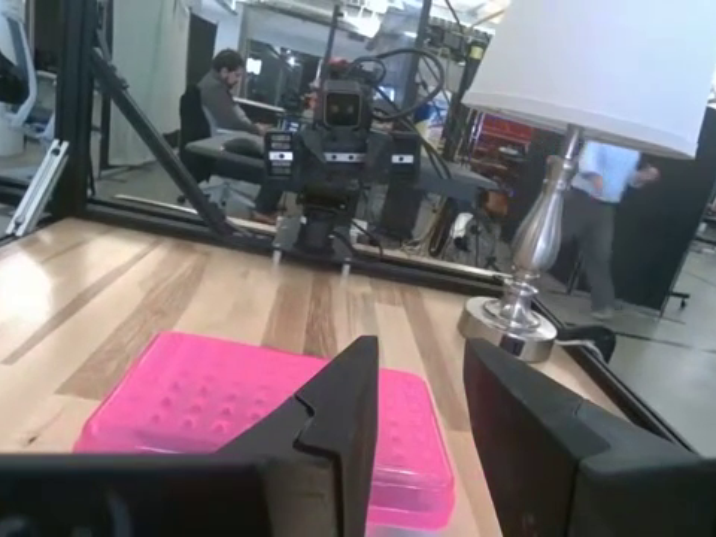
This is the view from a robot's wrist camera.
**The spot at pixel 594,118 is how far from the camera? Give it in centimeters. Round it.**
About 45 centimeters from the camera.

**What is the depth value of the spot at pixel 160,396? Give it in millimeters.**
That's 291 millimeters.

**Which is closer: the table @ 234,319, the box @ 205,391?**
Going with the box.

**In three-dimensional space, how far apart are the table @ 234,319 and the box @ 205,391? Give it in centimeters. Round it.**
About 23 centimeters, straight-line.

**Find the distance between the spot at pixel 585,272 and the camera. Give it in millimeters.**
It's roughly 3947 millimeters from the lens.

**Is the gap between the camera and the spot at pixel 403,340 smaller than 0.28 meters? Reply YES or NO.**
NO

